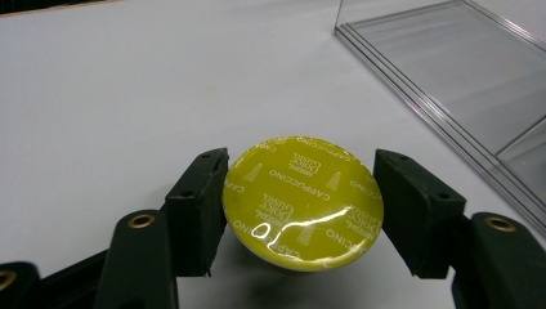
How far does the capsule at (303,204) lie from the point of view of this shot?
9.1 cm
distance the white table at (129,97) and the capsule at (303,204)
18.6 cm
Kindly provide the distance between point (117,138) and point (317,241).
16.8 cm
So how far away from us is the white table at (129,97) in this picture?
21.7 cm
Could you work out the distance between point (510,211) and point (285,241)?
18.8 cm
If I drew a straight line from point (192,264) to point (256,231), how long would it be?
2.1 cm
